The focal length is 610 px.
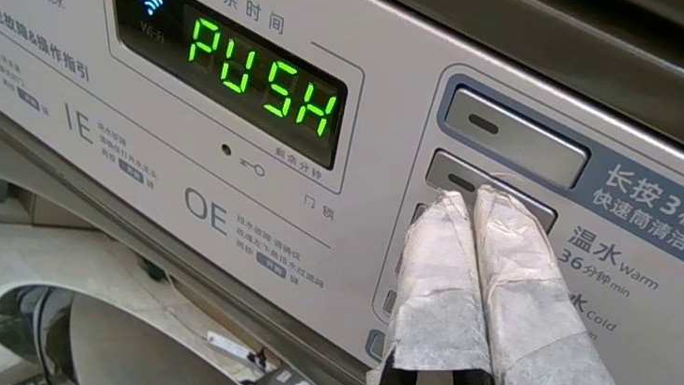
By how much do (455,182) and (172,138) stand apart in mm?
84

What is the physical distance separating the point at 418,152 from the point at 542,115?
0.03m

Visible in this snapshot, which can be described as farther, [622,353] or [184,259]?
[184,259]

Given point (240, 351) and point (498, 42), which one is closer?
point (498, 42)

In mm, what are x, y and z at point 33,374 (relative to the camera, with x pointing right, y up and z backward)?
(-248, -149, -523)

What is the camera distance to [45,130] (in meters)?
0.22

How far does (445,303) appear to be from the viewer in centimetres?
9.4

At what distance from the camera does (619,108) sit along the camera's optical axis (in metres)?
0.10

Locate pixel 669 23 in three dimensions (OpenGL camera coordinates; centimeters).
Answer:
(5.2, 2.7, -9.3)

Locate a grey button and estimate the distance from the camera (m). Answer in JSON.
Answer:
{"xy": [475, 180], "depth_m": 0.125}

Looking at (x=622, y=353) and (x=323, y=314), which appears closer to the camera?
(x=622, y=353)

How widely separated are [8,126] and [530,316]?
0.21 meters

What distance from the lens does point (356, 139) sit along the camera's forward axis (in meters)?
0.13

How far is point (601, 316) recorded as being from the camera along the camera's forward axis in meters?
0.12

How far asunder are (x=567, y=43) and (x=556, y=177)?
2.6 cm

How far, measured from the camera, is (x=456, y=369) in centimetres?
8.3

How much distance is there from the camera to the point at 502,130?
11.5 cm

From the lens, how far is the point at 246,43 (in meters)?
0.14
